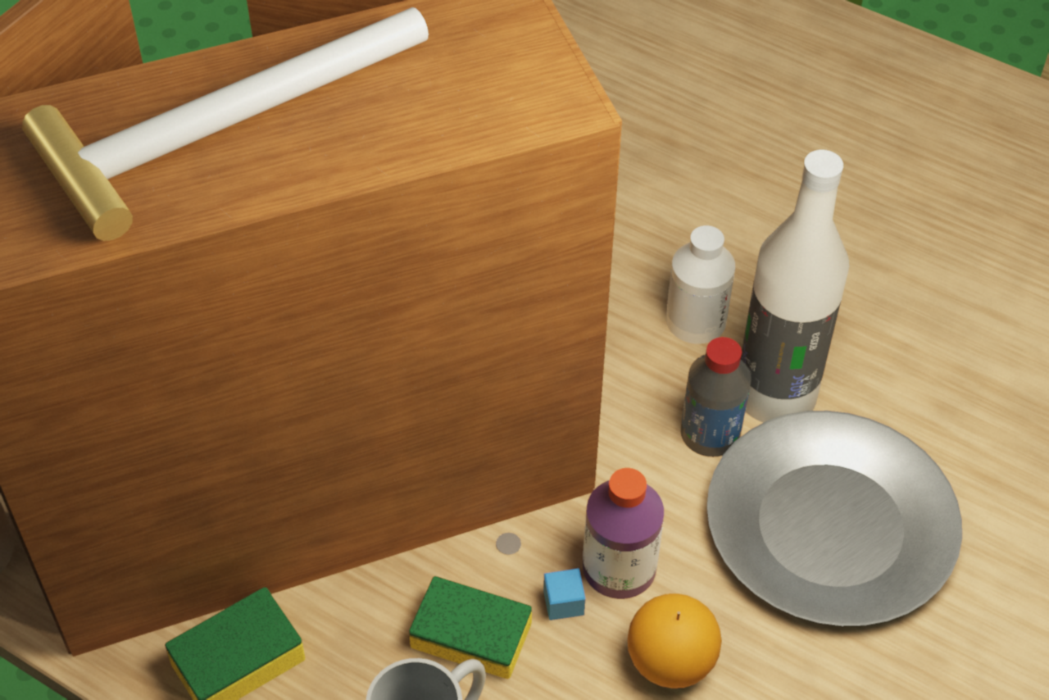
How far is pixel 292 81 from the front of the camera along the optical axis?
114.8 centimetres

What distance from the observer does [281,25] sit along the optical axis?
1361mm

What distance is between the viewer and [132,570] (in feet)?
4.398

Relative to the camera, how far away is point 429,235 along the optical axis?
45.96 inches

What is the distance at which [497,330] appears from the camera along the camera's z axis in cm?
127.8

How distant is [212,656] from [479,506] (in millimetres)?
256

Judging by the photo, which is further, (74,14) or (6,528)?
(6,528)

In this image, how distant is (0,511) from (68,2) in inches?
17.35

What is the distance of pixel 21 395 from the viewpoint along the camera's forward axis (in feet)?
3.741

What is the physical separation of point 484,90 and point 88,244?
28.8 centimetres

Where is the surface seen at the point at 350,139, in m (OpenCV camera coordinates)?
(-0.117, -0.141, 1.143)

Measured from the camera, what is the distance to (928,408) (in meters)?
1.567

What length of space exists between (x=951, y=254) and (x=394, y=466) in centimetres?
64.3

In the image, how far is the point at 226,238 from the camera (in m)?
1.098

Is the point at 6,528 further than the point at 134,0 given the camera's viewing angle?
No

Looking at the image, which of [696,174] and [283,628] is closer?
[283,628]

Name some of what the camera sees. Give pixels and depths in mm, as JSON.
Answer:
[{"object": "bottle", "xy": [622, 535], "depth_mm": 1370}]

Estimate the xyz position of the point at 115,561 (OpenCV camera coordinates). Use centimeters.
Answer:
(-31.7, 16.4, 132.3)
